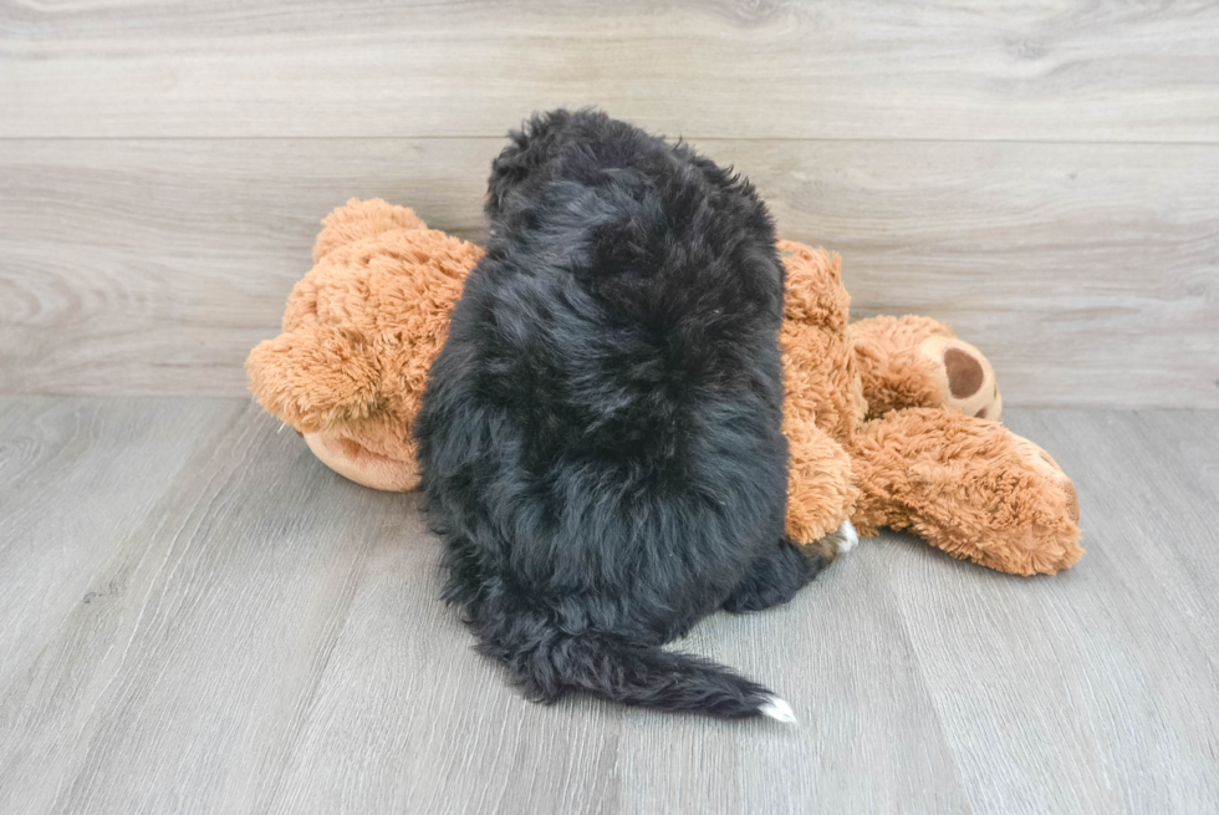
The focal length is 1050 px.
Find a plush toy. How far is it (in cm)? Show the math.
Pixel: (837, 398)
Endpoints: (284, 317), (1067, 479)
Size in pixels = √((1067 − 284)² + (479 − 317)²) = 800 px
True size ≈ 42.0 cm
Distance from the camera = focal length × true size / size in pixels = 1050 × 42.0 / 800 = 55.1 cm
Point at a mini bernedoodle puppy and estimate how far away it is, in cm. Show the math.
Pixel: (615, 419)
Endpoints: (605, 116), (620, 698)
Size in pixels = √((620 − 605)² + (698 − 116)²) = 582 px
True size ≈ 26.0 cm
Distance from the camera = focal length × true size / size in pixels = 1050 × 26.0 / 582 = 46.9 cm
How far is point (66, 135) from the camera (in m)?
0.632
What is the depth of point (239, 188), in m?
0.642
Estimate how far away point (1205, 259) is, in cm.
64.5
